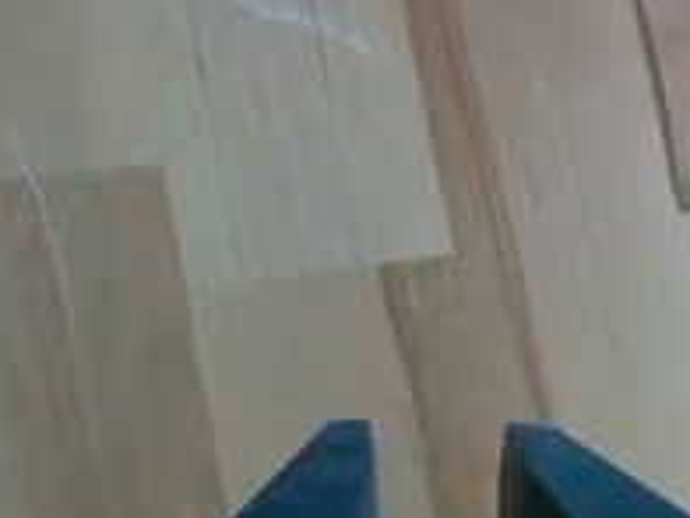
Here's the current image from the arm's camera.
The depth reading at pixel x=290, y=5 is 18.1 centimetres.
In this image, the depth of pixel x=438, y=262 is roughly 18.3 centimetres.
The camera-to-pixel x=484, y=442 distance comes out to 18.1 centimetres.
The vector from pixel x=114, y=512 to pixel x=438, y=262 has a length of 6.3 centimetres.
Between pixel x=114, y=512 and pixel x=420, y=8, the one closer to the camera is pixel x=114, y=512.
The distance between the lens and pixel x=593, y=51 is 19.9 centimetres.
